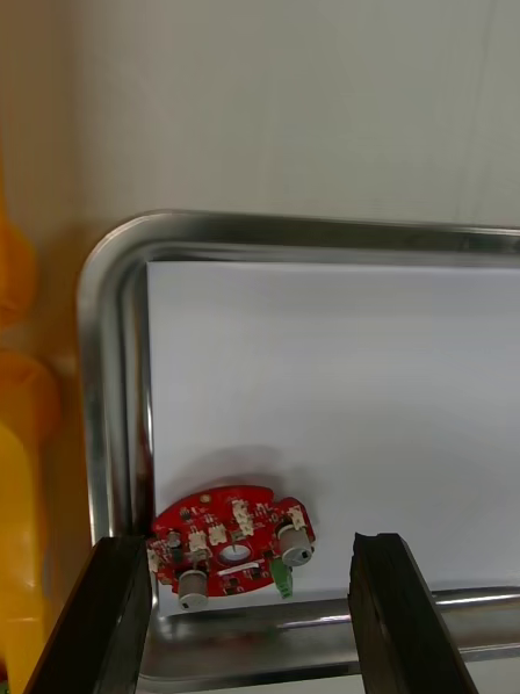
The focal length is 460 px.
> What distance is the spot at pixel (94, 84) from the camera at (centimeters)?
17.9 centimeters, roughly.
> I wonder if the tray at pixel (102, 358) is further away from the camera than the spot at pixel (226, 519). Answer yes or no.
no
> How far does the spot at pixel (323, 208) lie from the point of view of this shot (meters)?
Approximately 0.210 meters.
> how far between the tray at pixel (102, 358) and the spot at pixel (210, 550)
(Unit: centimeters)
My estimate is 12.7 centimeters.
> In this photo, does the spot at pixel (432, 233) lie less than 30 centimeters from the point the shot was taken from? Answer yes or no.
yes
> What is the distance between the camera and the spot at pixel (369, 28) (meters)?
It's 0.188 meters away.
